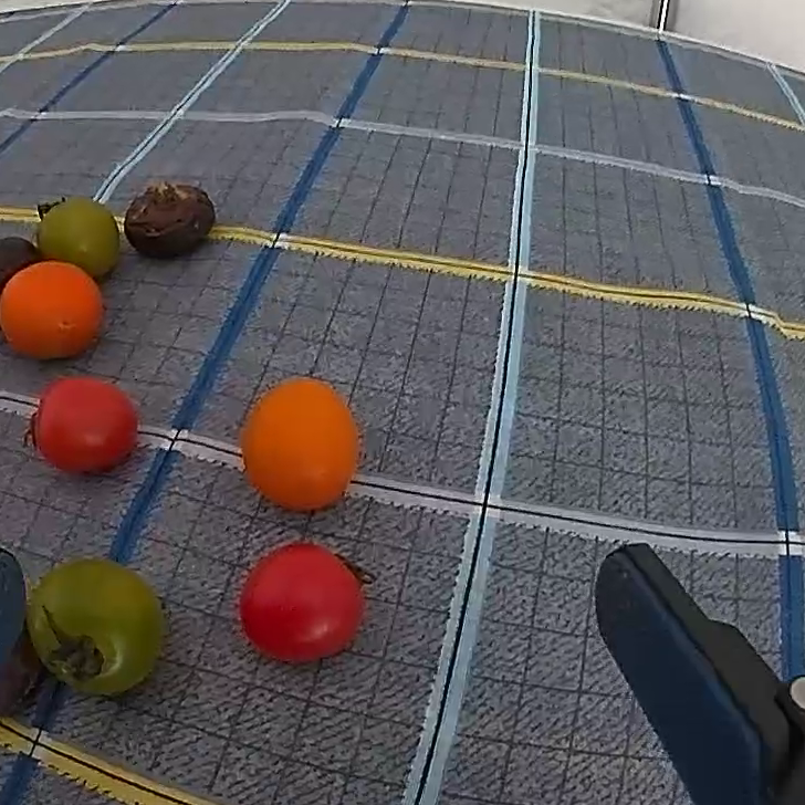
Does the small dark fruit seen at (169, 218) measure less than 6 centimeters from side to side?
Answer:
yes
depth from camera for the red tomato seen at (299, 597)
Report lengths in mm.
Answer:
roughly 160 millimeters
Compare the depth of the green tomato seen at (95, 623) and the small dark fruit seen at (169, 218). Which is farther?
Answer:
the small dark fruit
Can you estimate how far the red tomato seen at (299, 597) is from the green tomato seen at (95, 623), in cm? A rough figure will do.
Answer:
roughly 5 centimeters
